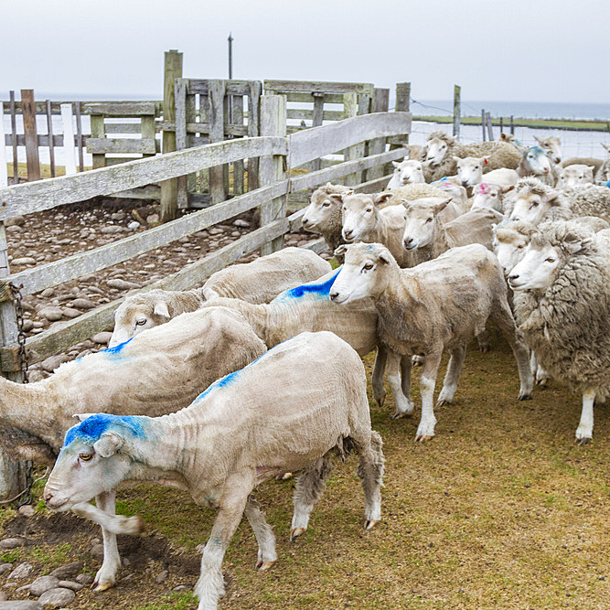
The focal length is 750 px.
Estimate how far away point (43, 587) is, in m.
4.273
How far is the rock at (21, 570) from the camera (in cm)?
440.6
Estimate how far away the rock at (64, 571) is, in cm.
442.6
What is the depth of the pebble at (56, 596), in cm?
417.4
